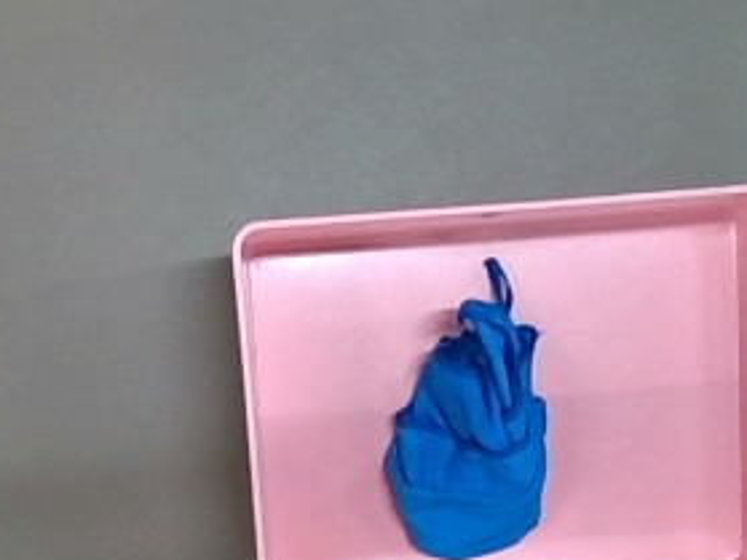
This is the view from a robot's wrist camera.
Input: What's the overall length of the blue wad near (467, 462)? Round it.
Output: 16 centimetres.
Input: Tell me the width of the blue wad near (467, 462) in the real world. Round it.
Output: 8 centimetres.
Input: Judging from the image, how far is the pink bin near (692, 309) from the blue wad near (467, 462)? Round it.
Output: 17 centimetres.
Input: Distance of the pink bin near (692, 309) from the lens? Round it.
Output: 63 centimetres.
